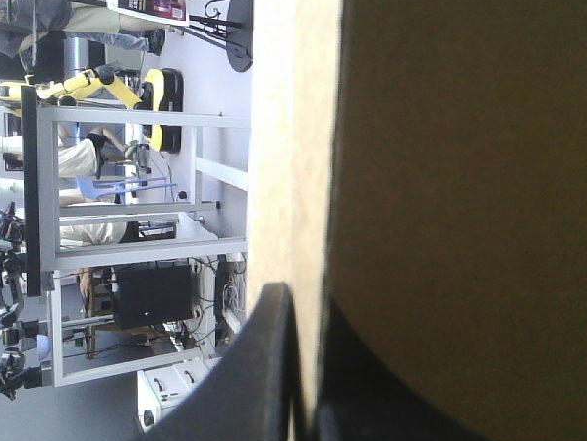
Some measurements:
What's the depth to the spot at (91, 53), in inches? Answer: 157.8
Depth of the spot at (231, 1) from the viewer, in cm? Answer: 243.3
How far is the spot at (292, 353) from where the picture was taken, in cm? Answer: 9.7
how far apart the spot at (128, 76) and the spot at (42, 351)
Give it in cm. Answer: 209.0
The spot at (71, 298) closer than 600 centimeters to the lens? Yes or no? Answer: yes
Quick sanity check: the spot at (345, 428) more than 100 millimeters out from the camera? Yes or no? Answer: no
